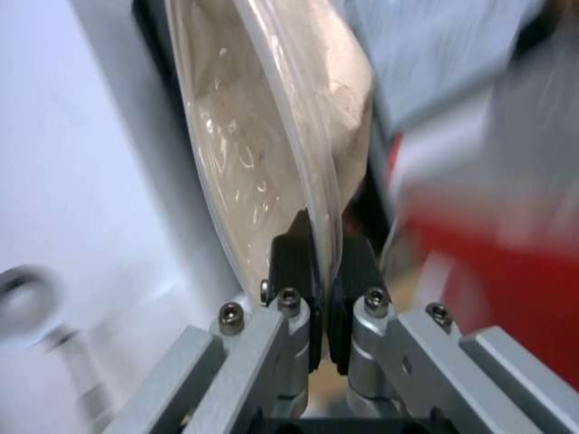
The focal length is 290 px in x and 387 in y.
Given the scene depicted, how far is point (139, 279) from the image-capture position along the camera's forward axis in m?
0.810

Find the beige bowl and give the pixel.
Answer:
(265,138)

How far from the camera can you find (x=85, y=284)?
0.830 m

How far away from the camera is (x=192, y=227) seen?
3.023 feet

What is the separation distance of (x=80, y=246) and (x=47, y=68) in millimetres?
351

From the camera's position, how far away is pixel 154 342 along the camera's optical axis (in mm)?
819

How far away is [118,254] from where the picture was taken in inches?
31.60

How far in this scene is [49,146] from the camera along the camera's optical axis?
2.495 ft

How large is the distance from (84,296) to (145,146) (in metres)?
0.375

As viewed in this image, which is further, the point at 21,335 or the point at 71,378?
the point at 71,378

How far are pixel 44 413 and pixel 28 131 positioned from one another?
669 millimetres

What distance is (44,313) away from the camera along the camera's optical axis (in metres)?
0.572

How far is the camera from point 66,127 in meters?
0.747

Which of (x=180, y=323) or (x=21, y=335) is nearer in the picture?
(x=21, y=335)

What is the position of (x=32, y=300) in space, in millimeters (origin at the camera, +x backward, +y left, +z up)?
(-569, 506, -124)

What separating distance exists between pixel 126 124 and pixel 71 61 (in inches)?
6.17

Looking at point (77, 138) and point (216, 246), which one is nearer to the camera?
point (77, 138)

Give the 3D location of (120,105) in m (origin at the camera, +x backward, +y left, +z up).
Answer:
(-0.759, 0.443, 0.219)
